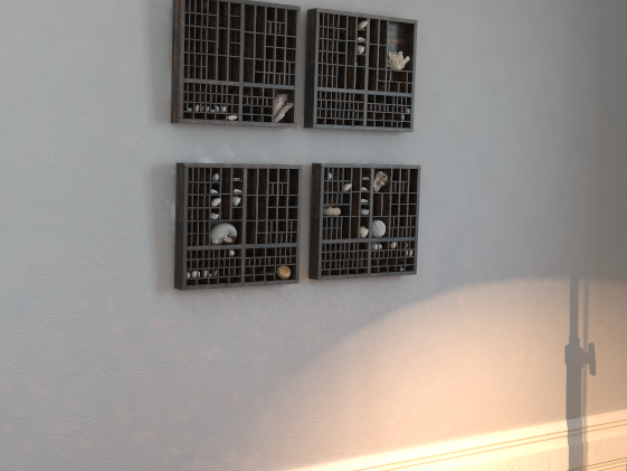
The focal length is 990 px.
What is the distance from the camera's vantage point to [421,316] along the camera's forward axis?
3.91 metres

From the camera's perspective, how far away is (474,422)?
13.4ft

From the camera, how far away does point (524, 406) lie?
4271 mm

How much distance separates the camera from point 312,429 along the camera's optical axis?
3604 mm

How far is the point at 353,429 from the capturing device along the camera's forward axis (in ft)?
12.2

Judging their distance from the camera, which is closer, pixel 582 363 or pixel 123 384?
pixel 123 384

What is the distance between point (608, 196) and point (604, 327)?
23.1 inches

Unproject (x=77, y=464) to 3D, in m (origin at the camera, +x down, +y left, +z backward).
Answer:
(0.72, 0.74, -3.05)

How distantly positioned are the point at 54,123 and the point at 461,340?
1.90 metres

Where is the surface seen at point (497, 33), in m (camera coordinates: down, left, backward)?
(-0.82, -0.74, -4.11)

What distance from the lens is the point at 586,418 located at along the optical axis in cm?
449

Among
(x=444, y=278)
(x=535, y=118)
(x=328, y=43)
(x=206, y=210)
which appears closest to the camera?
(x=206, y=210)

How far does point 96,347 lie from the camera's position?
3.09 metres

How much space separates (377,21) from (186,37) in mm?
796

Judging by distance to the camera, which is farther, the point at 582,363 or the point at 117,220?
the point at 582,363

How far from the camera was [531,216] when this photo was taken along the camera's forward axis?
4262 mm

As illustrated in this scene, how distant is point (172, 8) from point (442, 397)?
185 cm

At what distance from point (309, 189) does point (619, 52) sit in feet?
5.99

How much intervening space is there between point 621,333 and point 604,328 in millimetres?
131

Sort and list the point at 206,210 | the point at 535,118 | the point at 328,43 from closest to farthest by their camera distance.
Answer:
the point at 206,210, the point at 328,43, the point at 535,118

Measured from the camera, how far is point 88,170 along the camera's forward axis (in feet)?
10.0

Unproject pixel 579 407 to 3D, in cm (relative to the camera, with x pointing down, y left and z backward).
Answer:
(76, -117, -448)

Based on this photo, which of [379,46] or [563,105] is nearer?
[379,46]
